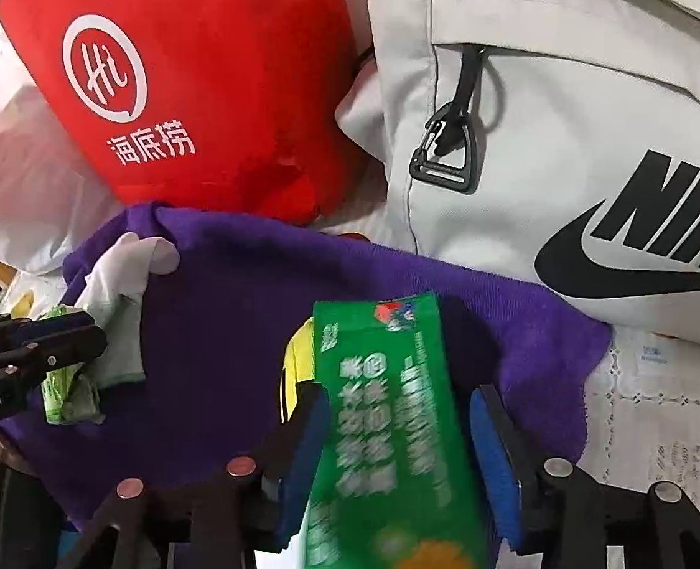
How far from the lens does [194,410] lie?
0.659 ft

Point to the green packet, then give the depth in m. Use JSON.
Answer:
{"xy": [392, 446], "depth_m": 0.113}

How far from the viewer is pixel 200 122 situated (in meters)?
0.196

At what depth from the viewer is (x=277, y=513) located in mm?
69

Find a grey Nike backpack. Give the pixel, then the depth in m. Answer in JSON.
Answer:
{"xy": [628, 122], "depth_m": 0.104}

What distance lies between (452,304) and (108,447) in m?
0.230

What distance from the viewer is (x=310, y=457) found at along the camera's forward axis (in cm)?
9.1

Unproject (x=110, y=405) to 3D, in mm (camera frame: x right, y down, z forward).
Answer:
(-165, 79, 214)

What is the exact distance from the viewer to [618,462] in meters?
0.131

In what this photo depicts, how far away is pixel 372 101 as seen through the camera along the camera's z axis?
0.191 metres

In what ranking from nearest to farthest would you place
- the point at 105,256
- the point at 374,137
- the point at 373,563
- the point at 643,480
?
the point at 373,563
the point at 643,480
the point at 374,137
the point at 105,256

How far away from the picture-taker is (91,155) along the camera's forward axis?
26.4 cm

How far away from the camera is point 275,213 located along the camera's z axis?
0.246m

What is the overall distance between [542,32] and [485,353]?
0.137m

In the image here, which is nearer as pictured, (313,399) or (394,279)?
(313,399)

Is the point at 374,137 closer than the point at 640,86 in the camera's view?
No

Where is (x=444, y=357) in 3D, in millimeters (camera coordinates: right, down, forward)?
(36, 28, 141)

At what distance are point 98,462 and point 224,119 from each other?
8.87 inches

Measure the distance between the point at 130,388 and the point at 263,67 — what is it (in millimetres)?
208
